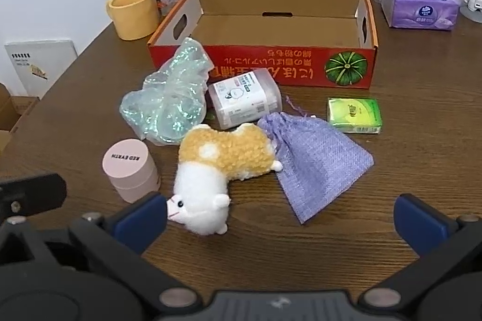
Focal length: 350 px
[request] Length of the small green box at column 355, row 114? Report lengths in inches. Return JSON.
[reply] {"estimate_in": 2.7}
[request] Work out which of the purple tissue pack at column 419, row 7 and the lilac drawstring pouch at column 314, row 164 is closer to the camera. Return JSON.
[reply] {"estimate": "lilac drawstring pouch"}
